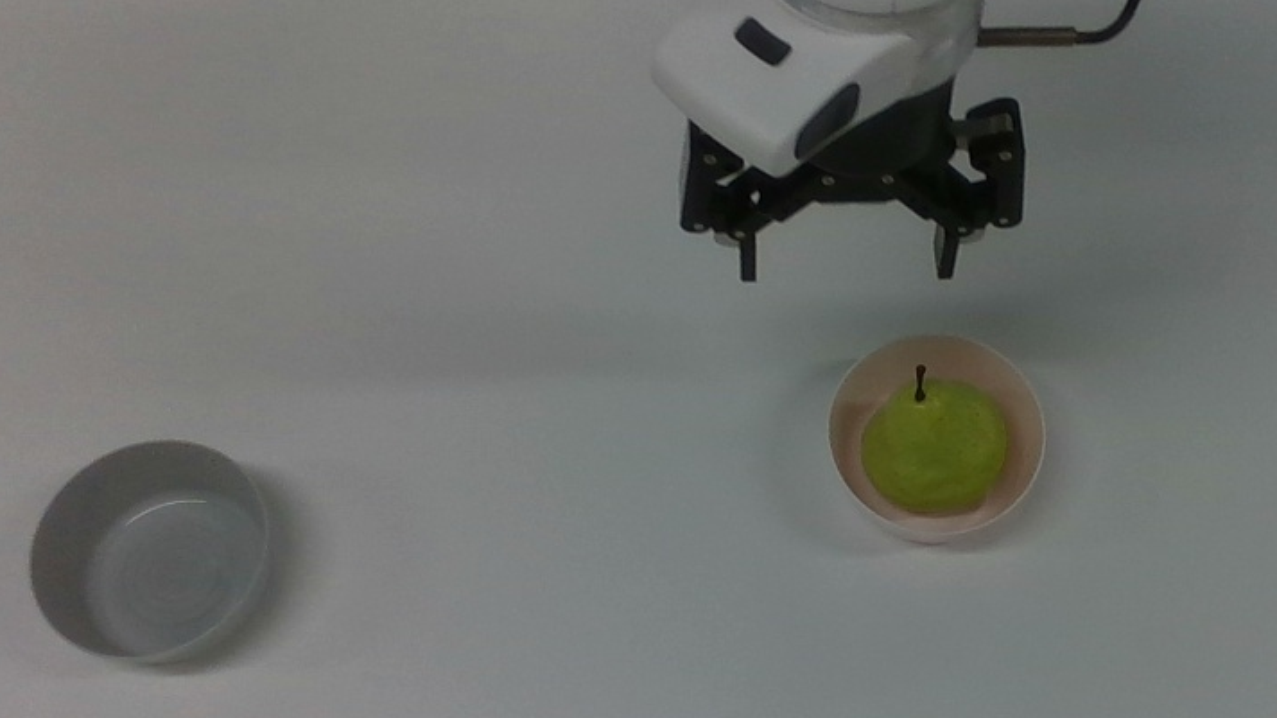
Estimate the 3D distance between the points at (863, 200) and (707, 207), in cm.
6.8
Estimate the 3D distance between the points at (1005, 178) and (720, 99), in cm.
17.2
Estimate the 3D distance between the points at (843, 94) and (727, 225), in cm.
16.7
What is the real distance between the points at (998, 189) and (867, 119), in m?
0.103
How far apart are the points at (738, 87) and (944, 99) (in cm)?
10.2
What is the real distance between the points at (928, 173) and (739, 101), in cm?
14.7
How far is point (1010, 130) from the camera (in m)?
0.672
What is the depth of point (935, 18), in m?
0.557
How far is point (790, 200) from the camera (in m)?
0.681
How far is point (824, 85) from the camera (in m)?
0.551
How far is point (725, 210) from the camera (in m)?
0.706
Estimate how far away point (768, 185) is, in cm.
69.7
